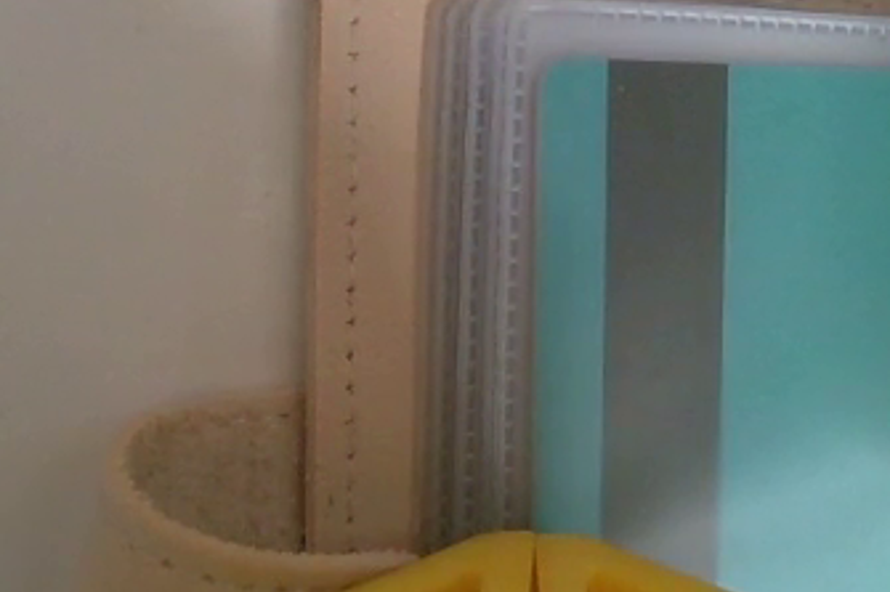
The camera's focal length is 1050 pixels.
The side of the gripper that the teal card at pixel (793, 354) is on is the right.
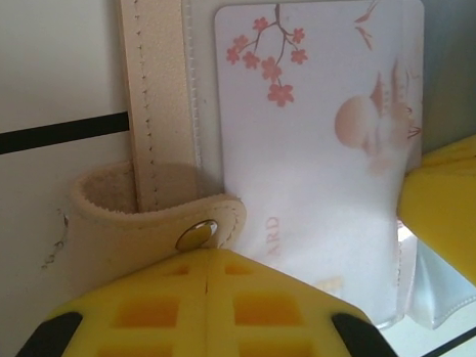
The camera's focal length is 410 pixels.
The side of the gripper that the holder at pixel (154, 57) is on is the left.
